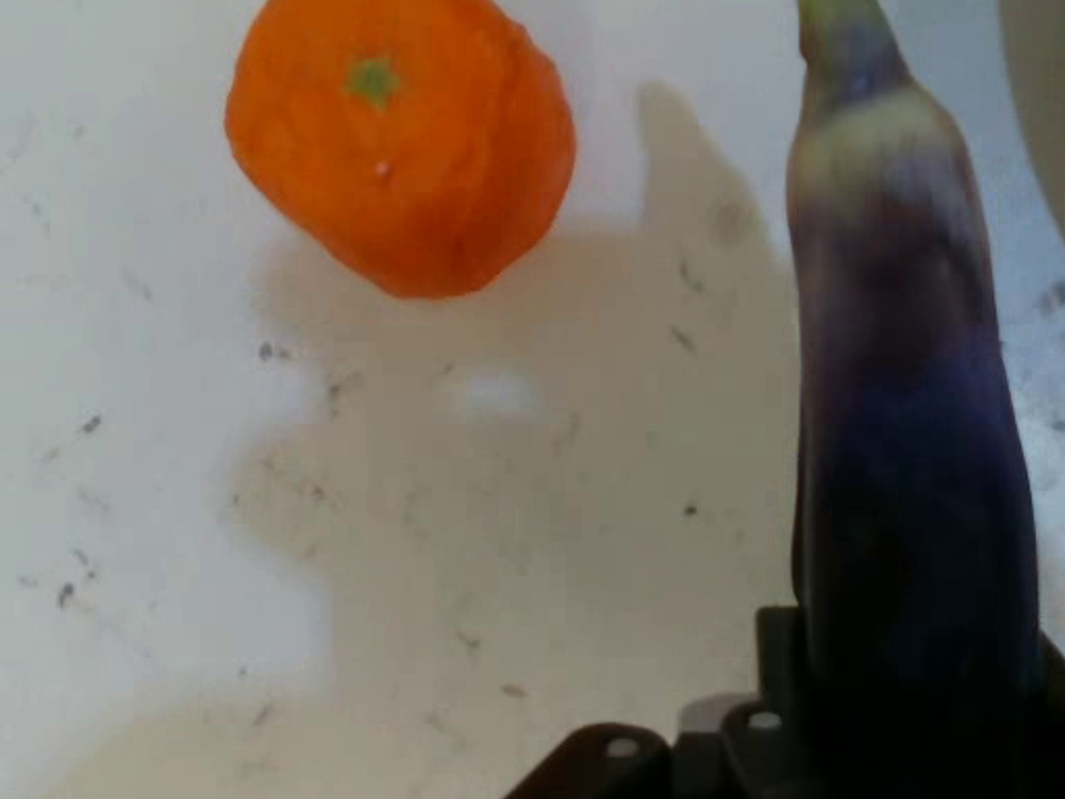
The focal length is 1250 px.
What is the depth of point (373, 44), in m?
0.220
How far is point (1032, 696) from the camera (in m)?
0.151
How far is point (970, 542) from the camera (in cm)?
15.1
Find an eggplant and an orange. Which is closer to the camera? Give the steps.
Eggplant: pixel (905, 458), depth ≈ 15.2 cm
Orange: pixel (402, 125), depth ≈ 22.3 cm
Comparison: 15.2 < 22.3
Closer to the camera: eggplant
